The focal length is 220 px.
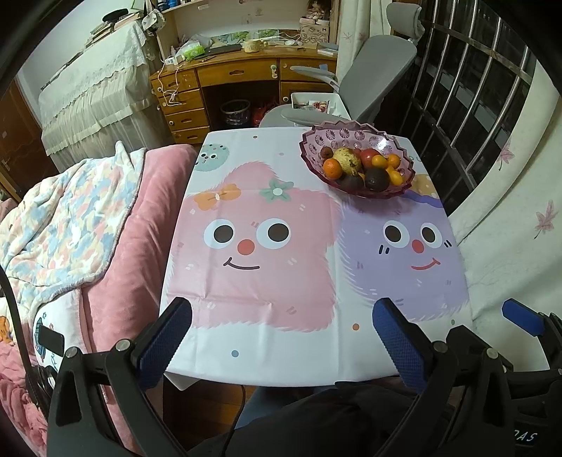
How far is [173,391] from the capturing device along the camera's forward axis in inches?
33.34

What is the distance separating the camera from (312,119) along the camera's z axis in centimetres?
59.1

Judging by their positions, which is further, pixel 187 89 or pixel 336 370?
pixel 187 89

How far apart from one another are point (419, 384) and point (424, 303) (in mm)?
379

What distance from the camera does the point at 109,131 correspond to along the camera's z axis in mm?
1106

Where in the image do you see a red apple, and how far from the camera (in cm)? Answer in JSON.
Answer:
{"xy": [369, 156], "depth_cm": 44.9}

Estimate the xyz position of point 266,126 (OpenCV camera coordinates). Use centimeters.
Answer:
(-6.3, -53.4, 93.1)

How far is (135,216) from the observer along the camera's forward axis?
0.630m

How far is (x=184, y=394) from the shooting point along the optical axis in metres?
0.847

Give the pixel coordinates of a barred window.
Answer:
(474, 95)

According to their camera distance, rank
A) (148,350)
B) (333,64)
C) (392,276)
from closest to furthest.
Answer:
(148,350), (392,276), (333,64)

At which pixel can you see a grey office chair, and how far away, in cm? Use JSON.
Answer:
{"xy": [372, 73], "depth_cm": 58.3}

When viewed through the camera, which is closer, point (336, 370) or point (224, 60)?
point (336, 370)

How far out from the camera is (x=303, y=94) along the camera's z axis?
3.057ft

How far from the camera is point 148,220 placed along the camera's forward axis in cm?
62.9

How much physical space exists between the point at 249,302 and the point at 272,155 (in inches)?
14.70

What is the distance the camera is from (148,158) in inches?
30.40

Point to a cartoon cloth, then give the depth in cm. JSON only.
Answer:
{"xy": [253, 246], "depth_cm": 42.0}

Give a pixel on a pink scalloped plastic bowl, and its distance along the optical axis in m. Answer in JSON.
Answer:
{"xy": [315, 140], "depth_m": 0.496}

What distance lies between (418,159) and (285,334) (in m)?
0.616

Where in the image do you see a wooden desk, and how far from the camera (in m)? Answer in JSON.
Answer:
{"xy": [228, 73], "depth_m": 0.976}

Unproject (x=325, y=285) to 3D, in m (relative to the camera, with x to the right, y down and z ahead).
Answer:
(0.083, 0.085, 0.380)

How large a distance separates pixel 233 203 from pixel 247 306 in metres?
0.229
